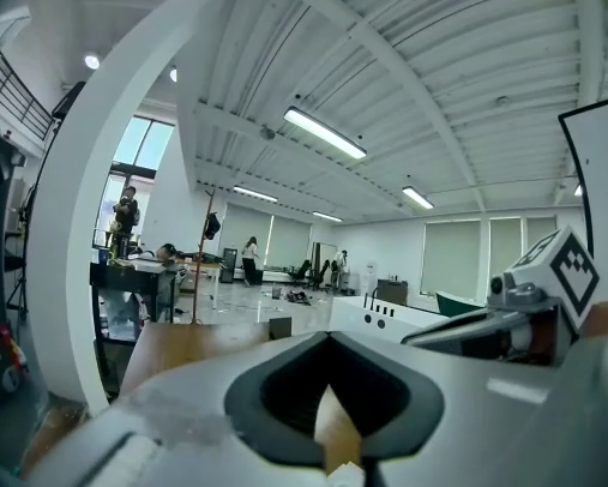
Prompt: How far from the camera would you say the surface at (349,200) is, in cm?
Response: The depth is 463.6 centimeters.

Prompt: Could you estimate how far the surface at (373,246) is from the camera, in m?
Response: Somewhere near 5.022 meters.

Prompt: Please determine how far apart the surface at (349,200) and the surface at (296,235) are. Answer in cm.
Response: 181.3 centimeters

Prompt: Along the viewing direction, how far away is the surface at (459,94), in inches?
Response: Estimated at 43.1 inches.

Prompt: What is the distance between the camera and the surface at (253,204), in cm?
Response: About 512.2 centimeters.

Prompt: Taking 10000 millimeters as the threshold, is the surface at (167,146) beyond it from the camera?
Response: No.

